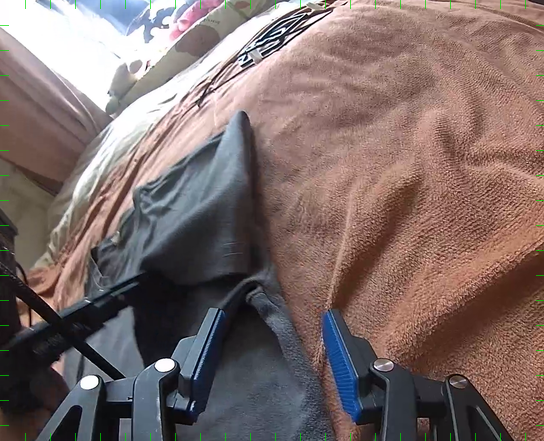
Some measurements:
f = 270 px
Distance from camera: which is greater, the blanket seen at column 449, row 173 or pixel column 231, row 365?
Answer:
Pixel column 231, row 365.
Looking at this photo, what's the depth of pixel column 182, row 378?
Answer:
7.1 cm.
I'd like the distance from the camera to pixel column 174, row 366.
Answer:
7.4 cm.
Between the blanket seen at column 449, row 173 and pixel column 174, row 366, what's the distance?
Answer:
15.1 cm.
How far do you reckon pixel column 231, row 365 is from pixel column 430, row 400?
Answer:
12.1 cm.
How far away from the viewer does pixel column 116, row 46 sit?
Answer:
122.6 cm.
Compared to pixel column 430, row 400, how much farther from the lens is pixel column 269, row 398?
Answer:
6.3 cm.
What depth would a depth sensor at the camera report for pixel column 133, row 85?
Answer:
113.3 cm.
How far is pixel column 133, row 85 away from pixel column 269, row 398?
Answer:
145.9 cm.
